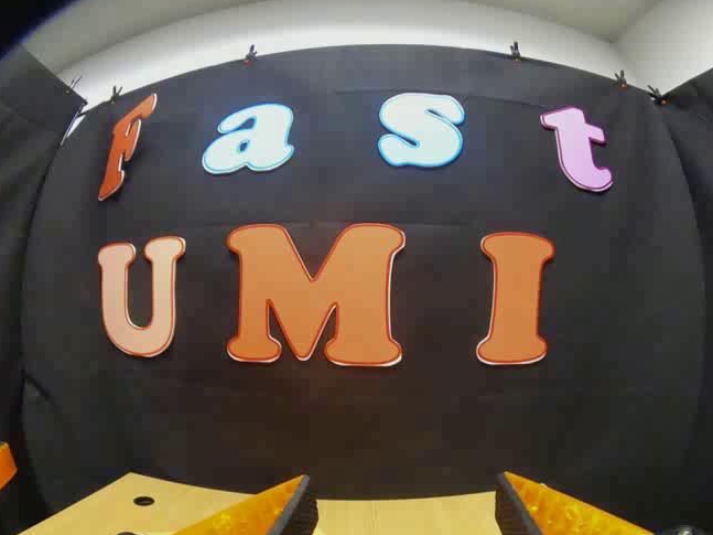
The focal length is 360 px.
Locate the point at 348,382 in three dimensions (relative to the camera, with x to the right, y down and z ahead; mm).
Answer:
(-18, 249, 651)

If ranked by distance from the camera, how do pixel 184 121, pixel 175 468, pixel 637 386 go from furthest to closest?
pixel 184 121 > pixel 175 468 > pixel 637 386

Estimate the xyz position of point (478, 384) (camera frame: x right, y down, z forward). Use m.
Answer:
(0.242, 0.259, 0.636)

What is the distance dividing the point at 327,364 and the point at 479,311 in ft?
1.05

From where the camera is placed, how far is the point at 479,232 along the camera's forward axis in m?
0.68

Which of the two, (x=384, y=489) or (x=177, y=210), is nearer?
(x=384, y=489)

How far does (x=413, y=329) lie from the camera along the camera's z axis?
655 millimetres

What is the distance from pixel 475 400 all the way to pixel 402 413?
0.496 feet

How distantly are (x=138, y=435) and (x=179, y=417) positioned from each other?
0.523 feet

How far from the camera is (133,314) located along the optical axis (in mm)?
705

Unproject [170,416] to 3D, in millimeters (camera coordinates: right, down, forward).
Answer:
(-444, 360, 670)

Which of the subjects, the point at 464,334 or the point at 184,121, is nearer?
the point at 464,334

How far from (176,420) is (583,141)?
1.23 metres

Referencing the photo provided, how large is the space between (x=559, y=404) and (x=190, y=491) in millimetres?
887

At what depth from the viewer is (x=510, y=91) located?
762 mm

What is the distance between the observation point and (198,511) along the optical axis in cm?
51.8

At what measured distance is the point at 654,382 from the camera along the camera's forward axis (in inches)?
21.20

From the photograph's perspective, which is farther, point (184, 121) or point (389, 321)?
point (184, 121)

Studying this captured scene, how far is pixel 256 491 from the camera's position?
0.63m

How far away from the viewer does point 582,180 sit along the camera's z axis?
692 millimetres

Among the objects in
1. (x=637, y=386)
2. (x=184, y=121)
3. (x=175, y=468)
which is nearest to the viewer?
(x=637, y=386)

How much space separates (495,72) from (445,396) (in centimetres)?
93.8

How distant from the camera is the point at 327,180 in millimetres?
730
